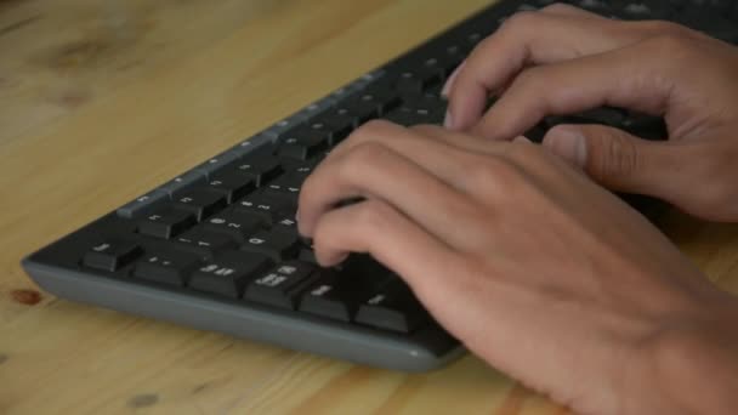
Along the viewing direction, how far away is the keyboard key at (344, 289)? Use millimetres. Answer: 634
